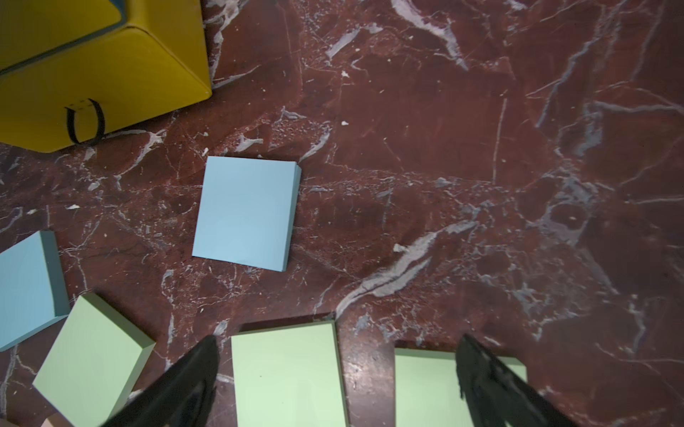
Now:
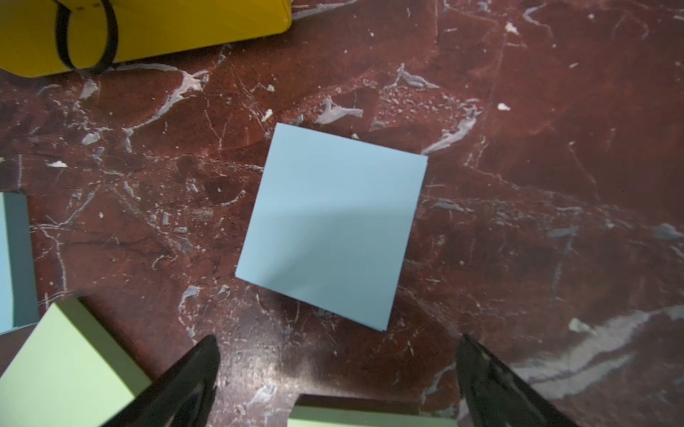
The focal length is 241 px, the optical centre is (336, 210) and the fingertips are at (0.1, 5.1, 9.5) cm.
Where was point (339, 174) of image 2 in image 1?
[247, 181]
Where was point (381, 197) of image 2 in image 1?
[272, 191]
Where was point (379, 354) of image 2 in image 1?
[287, 289]
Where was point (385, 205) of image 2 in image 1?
[274, 195]
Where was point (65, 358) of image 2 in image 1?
[91, 330]
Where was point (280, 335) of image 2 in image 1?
[226, 290]
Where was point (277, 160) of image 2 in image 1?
[211, 180]
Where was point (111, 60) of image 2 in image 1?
[102, 133]
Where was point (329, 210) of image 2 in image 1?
[243, 204]
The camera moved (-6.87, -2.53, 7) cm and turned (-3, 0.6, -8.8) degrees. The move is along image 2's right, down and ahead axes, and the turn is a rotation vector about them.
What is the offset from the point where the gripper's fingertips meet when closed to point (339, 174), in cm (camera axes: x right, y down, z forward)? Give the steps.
Match in image 1: (247, 181)
Lens distortion: small
Without the rotation = (247, 181) rotated by (3, -0.6, 8.8) degrees = (250, 154)
Disparity in x = 250 - 339 = -89 px
Pixels from centre = 250 - 336 = -86 px
Depth = (focal length * move right - pixels from centre * move ahead) / disparity = (241 * (-6.87) - (-86) * 7) / (-89) = (-1655.67 - (-602)) / (-89) = -1053.67 / (-89) = 11.8 cm
Right of the camera ~ 0.2 cm
Down from the camera ~ -1.6 cm
Offset = (right, down, depth) - fingertips = (0.2, -1.6, 11.8) - (0.1, 5.1, 9.5) = (0.1, -6.7, 2.3) cm
Would closing now pinch that exact spot? no
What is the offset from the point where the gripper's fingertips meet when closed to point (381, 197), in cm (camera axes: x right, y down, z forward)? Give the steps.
Match in image 1: (272, 191)
Lens distortion: small
Without the rotation = (272, 191) rotated by (3, -0.6, 8.8) degrees = (274, 168)
Disparity in x = 274 - 381 = -107 px
Pixels from centre = 274 - 336 = -62 px
Depth = (focal length * move right - pixels from centre * move ahead) / disparity = (241 * (-6.87) - (-62) * 7) / (-107) = (-1655.67 - (-434)) / (-107) = -1221.67 / (-107) = 11.4 cm
Right of the camera = (x - centre x) * depth / focal length = (381 - 336) * 11.4 / 241 = 2.1 cm
Down from the camera = (y - centre y) * depth / focal length = (197 - 210) * 11.4 / 241 = -0.6 cm
Offset = (right, down, depth) - fingertips = (2.1, -0.6, 11.4) - (0.1, 5.1, 9.5) = (2.0, -5.7, 1.9) cm
Would closing now pinch that exact spot? no
